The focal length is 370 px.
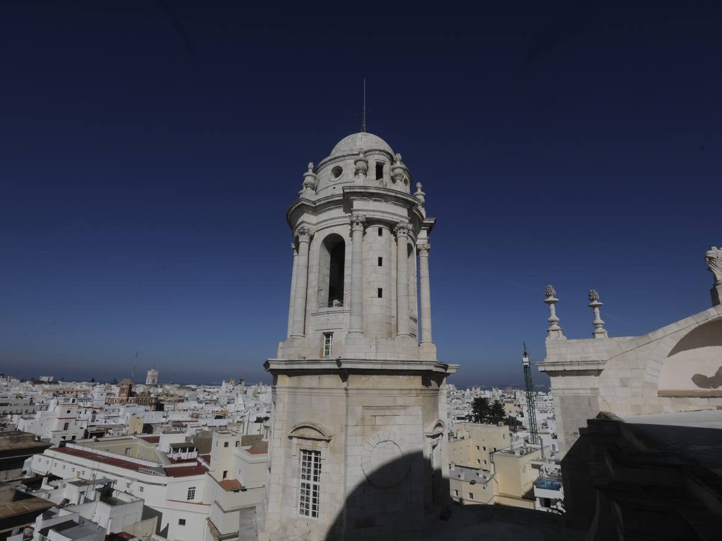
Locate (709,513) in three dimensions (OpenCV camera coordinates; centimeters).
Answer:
(334, 233, 351)

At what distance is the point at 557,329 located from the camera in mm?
15238

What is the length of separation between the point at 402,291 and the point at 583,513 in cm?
1047

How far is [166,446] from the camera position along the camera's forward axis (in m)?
62.5

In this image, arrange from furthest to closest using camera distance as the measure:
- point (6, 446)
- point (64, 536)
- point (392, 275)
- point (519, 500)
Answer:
point (519, 500), point (64, 536), point (392, 275), point (6, 446)

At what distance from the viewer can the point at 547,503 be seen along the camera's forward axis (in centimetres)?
3553

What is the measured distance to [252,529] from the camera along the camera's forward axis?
15782 mm

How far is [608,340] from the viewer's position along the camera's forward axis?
14.2 m

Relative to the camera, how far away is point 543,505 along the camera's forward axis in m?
37.0

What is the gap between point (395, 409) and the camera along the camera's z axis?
14470mm

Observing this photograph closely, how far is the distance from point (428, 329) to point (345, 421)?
603cm

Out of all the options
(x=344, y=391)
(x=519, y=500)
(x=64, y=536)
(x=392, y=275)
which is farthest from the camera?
(x=519, y=500)

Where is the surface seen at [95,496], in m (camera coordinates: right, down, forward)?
(-26.85, 22.94, 38.62)

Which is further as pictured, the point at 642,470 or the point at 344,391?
the point at 344,391

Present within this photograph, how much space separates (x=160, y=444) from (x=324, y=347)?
6101cm

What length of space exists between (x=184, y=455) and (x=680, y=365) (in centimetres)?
6578

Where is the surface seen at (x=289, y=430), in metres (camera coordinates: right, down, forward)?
(-2.90, 6.56, 15.41)

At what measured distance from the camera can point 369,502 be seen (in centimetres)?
1343

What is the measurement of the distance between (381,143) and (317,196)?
189 inches

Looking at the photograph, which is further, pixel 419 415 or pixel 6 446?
pixel 419 415

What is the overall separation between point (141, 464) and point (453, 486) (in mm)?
38600

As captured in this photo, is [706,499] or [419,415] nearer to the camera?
[706,499]

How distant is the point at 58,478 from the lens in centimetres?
5016
